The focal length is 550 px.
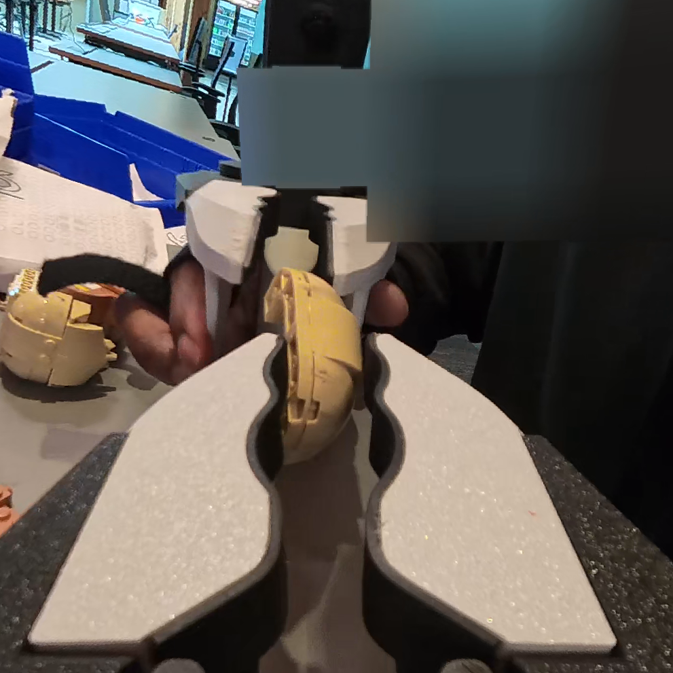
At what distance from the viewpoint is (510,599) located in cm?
6.4

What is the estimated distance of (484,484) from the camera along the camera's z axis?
0.082m

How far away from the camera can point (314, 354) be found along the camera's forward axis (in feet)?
0.390

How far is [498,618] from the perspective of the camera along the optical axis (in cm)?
6.2

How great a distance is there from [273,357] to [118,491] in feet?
0.145

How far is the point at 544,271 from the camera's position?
0.321m

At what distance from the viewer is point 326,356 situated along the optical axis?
120mm

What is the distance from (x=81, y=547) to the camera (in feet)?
0.230

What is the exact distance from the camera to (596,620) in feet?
0.204

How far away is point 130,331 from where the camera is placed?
0.755ft

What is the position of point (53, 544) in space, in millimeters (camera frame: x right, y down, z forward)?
(-38, 29, 70)

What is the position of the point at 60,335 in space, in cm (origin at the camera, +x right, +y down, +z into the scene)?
(-12.9, 0.2, 25.7)

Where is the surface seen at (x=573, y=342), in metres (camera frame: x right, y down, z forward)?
(0.125, 0.006, 0.290)
